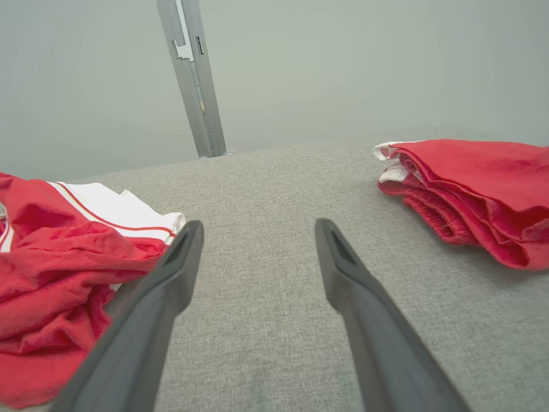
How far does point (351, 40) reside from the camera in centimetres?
61.3

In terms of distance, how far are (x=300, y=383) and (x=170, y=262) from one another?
0.120m

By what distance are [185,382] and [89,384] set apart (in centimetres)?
12.9

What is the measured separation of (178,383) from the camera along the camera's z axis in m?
0.159

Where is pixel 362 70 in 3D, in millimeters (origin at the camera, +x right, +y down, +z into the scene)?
(198, -305, 651)

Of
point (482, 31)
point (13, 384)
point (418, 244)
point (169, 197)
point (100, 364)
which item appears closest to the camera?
point (100, 364)

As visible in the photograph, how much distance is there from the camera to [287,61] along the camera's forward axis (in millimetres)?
620

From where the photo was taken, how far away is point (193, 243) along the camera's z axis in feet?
0.306

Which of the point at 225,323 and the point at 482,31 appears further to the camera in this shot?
the point at 482,31

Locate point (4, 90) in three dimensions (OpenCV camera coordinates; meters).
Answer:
(-0.598, -0.257, 0.553)

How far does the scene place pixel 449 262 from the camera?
221 mm

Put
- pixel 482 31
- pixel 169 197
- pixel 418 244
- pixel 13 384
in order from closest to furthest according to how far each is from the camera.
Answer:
1. pixel 13 384
2. pixel 418 244
3. pixel 169 197
4. pixel 482 31

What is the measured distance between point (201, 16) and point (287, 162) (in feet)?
1.323

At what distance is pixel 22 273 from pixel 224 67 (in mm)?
571

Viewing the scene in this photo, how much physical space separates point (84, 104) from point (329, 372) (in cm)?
71.4

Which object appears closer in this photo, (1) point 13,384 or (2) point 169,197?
(1) point 13,384

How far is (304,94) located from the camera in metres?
0.663

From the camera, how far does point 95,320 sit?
174 mm

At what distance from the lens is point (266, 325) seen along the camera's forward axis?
186 millimetres

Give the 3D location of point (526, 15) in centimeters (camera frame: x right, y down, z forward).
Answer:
(54.2, -40.8, 62.0)

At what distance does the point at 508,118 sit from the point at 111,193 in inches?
36.58

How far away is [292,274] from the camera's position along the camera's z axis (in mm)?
217

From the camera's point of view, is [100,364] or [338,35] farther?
[338,35]
